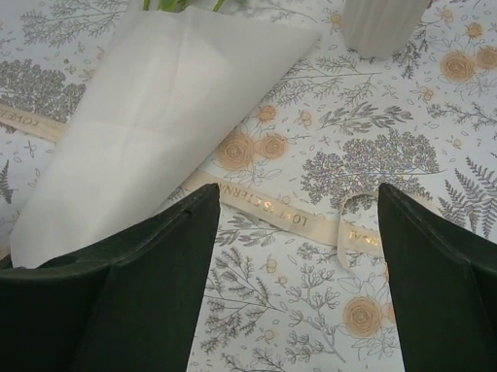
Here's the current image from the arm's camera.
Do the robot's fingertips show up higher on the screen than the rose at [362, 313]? yes
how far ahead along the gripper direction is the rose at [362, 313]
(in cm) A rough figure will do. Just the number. 4
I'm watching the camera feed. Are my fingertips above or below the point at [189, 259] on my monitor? above
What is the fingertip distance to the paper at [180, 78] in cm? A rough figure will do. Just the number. 27
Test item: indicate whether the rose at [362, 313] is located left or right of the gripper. right
